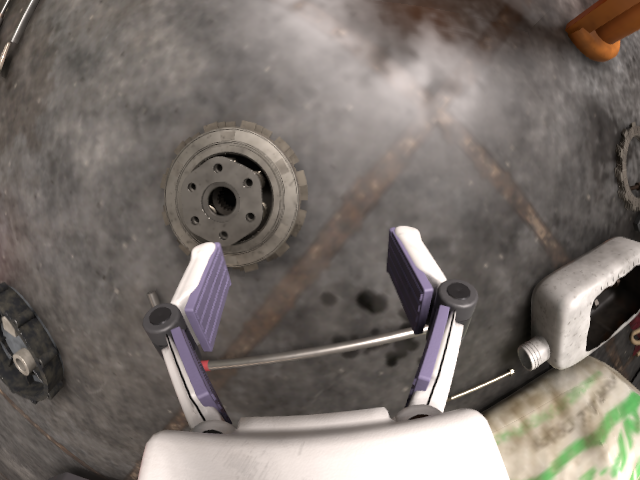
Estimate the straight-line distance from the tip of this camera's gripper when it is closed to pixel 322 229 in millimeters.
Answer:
123

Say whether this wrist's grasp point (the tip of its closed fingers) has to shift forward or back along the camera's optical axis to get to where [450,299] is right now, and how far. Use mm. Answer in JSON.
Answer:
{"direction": "back", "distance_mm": 42}

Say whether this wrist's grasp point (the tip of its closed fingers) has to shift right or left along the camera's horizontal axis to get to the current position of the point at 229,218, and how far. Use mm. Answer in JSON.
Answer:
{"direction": "left", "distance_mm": 57}

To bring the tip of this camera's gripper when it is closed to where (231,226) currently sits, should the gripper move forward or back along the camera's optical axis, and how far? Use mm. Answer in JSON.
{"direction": "forward", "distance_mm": 71}

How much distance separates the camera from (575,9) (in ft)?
0.671

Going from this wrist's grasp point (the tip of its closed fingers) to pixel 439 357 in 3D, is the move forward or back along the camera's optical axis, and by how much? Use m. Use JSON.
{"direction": "back", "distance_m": 0.060}

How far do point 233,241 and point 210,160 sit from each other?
5.8 centimetres

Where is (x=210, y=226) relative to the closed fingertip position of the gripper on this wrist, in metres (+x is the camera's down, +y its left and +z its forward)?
(-0.021, 0.071, 0.070)

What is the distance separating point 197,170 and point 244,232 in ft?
0.179

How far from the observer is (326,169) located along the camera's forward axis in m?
0.246

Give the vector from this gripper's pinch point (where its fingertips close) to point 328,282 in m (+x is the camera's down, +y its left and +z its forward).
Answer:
(0.026, -0.013, 0.133)

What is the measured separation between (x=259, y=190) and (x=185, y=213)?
56 mm

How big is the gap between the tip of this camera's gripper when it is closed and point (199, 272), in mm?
47

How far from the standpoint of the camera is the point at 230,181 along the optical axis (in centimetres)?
19.9

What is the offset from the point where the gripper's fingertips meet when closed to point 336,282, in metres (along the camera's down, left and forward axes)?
(0.026, -0.020, 0.133)

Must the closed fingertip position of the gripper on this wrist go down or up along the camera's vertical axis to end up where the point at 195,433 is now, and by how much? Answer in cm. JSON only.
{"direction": "down", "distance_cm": 2.7}

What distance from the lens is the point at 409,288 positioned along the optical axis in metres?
0.113

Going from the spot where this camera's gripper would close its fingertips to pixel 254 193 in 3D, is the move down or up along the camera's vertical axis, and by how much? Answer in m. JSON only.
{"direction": "up", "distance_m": 0.043}

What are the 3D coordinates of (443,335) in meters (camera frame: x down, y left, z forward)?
(0.028, -0.036, 0.083)

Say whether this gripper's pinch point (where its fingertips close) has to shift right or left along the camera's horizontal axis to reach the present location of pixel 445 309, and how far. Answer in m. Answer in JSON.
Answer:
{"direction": "right", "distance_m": 0.046}
